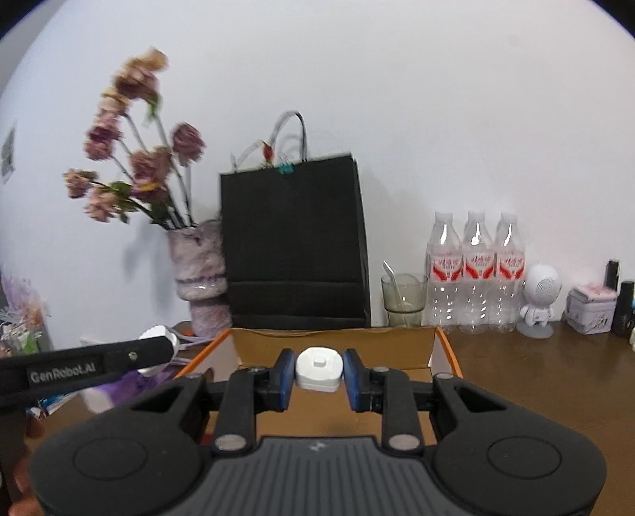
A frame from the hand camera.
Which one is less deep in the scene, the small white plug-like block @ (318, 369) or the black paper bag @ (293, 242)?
the small white plug-like block
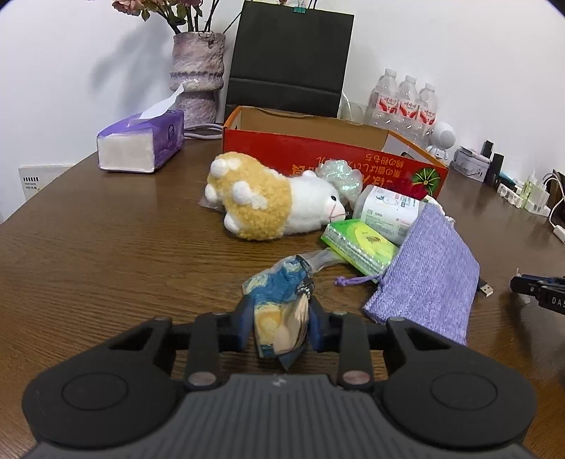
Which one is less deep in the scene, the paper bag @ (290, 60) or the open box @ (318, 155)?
the open box
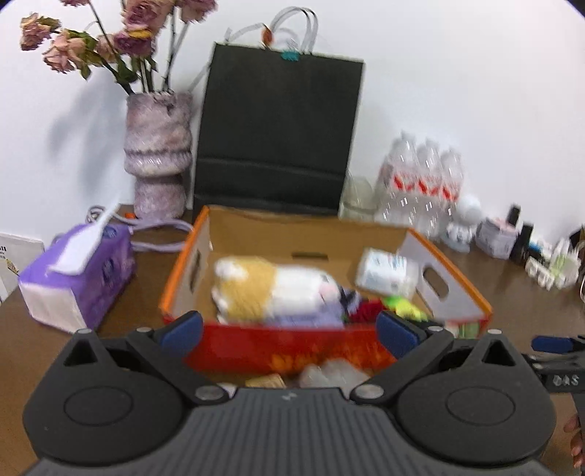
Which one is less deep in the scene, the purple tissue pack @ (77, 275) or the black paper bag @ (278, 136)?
the purple tissue pack
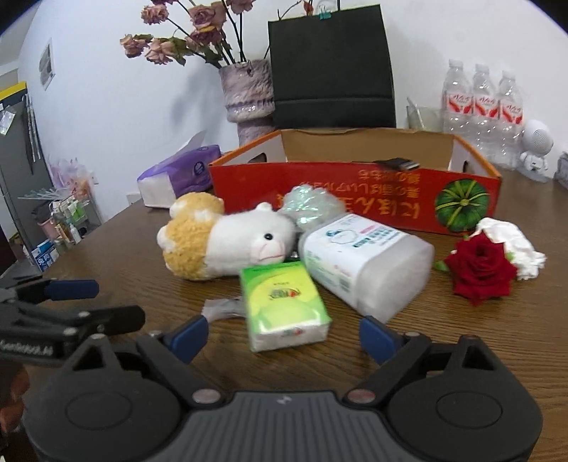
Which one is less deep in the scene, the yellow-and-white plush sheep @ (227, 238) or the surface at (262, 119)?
the yellow-and-white plush sheep @ (227, 238)
